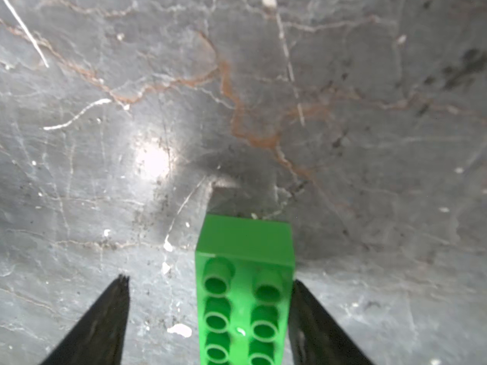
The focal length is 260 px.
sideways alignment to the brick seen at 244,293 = right 1.0 cm
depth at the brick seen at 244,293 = 8.4 cm
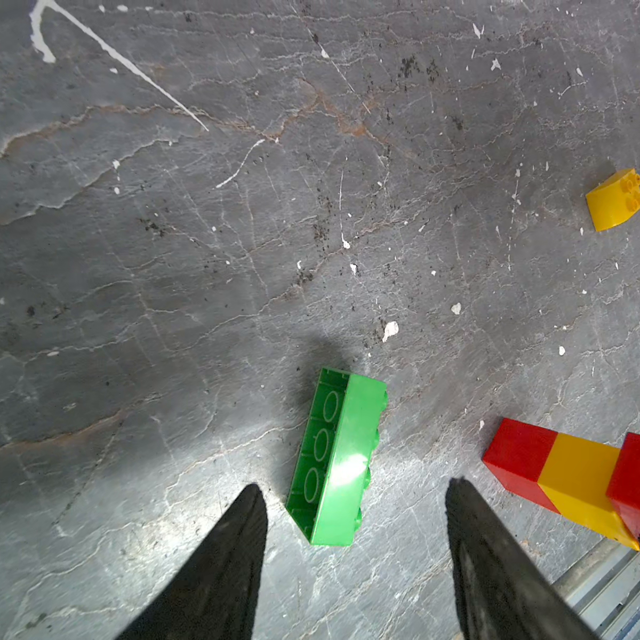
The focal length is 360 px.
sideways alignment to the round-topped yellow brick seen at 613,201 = right 20.9 cm
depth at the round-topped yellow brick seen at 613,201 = 29.1 cm
